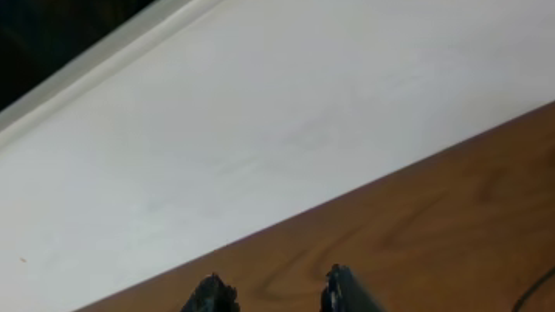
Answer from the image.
Input: State how much farther from the camera the surface at (x=20, y=297) is than the surface at (x=327, y=182). (in millimetres)
Output: Around 179 millimetres, I think.
Input: Looking at this photo, what's the depth of the surface at (x=306, y=182) (millimetres)?
Output: About 724 millimetres.
Input: Report the depth value at the surface at (x=386, y=75). (in millimetres)
Output: Somewhere near 605 millimetres.
Input: distance from camera to the surface at (x=298, y=222) (millimetres)?
Output: 764 millimetres.
